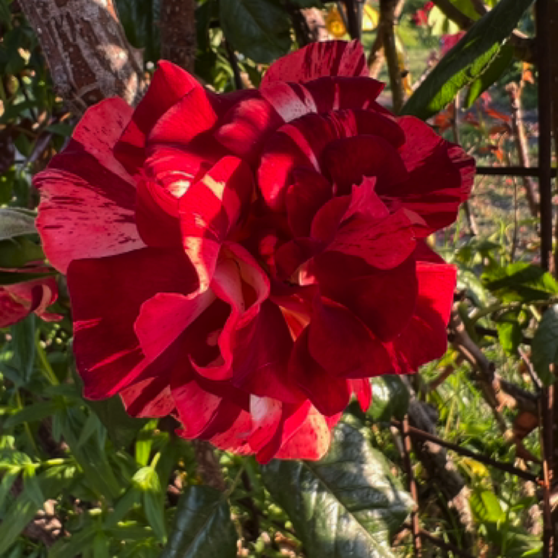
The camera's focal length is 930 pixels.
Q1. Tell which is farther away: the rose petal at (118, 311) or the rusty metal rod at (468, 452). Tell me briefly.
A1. The rusty metal rod, by depth.

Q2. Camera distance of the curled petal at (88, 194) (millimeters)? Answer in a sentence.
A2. That's 204 millimetres.

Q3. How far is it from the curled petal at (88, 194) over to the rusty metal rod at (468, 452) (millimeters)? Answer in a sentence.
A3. They're about 192 millimetres apart.

